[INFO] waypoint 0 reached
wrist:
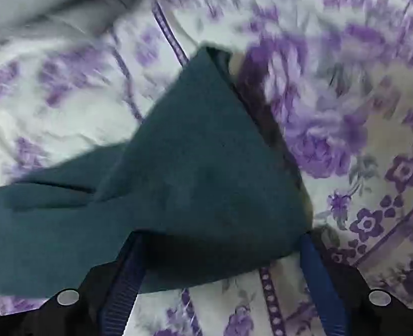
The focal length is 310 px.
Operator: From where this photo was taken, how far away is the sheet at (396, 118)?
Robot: about 0.112 metres
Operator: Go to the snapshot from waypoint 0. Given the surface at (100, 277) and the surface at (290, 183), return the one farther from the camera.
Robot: the surface at (290, 183)
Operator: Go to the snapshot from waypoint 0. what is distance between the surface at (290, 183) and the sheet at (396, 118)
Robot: about 0.055 metres
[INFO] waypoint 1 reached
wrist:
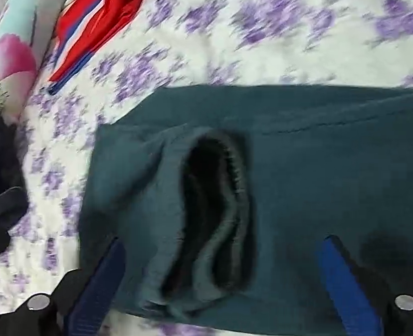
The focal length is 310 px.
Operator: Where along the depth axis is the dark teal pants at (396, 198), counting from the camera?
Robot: about 0.129 metres
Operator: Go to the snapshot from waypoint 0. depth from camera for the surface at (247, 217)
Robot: about 0.121 metres
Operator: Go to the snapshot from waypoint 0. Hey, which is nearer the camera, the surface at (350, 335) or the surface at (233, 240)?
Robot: the surface at (350, 335)
